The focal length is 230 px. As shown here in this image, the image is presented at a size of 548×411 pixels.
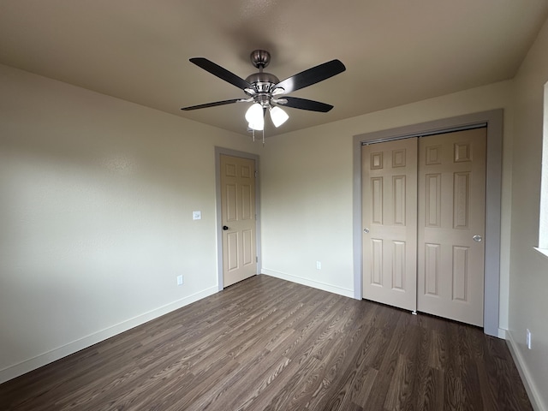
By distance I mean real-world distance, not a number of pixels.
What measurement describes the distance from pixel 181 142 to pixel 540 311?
3.46m

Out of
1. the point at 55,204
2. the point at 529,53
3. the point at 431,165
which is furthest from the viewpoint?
the point at 431,165

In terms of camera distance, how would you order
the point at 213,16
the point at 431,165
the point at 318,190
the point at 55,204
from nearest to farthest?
the point at 213,16 < the point at 55,204 < the point at 431,165 < the point at 318,190

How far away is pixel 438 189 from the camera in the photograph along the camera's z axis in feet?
8.00

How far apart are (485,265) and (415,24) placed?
221 centimetres

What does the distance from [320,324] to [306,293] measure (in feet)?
2.54

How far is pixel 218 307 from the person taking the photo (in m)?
2.83

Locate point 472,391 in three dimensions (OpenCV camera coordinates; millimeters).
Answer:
(1361, 1278, 1566)

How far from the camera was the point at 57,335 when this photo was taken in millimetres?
1965

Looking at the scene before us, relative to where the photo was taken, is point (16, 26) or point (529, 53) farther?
point (529, 53)

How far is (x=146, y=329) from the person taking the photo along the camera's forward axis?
7.88 ft

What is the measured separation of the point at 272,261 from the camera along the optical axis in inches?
154

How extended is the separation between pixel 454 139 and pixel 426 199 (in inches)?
25.4

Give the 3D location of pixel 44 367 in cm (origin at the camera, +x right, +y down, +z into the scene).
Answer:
(-188, 133, 187)

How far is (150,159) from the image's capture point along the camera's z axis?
8.42 ft

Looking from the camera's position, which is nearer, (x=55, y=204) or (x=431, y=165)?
(x=55, y=204)

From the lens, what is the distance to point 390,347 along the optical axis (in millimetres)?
2045

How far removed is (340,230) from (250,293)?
60.4 inches

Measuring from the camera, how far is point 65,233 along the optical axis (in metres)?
2.00

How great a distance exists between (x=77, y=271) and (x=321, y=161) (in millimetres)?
2976

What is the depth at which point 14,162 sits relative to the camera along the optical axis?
177 centimetres

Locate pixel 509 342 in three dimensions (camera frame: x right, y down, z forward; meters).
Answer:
(2.08, 1.22, 2.02)

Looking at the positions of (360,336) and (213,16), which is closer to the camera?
(213,16)
